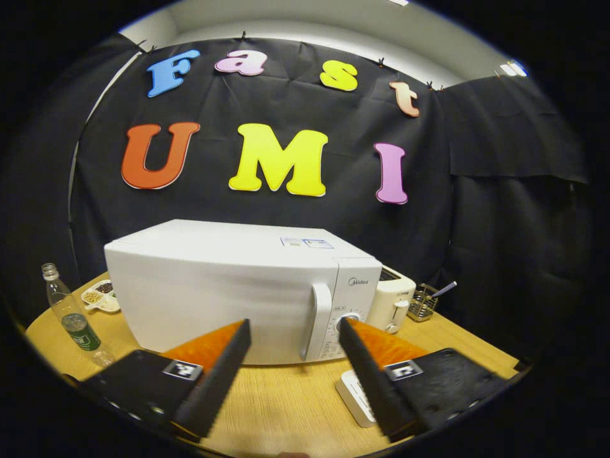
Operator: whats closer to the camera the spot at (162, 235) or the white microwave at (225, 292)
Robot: The white microwave at (225, 292), by the look of it.
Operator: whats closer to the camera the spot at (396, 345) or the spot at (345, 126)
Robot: The spot at (396, 345), by the look of it.
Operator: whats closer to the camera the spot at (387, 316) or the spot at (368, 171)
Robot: The spot at (387, 316), by the look of it.
